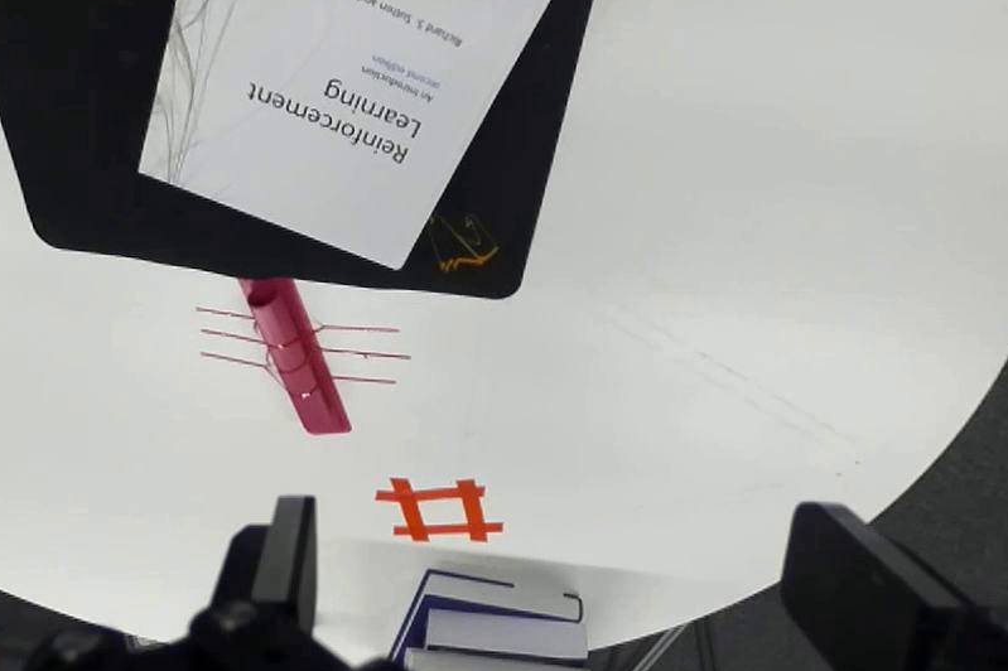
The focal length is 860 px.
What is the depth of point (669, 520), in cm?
88.7
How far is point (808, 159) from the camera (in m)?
0.558
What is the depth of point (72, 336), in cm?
76.4
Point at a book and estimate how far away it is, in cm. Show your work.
Position in the image: (477, 632)
Edges: (426, 627), (586, 643)
Apparent size = sqrt((586 - 426)^2 + (643 - 627)^2) = 161 px
True size ≈ 18.5 cm
Distance = focal length * true size / apparent size = 860 * 18.5 / 161 = 98.8 cm
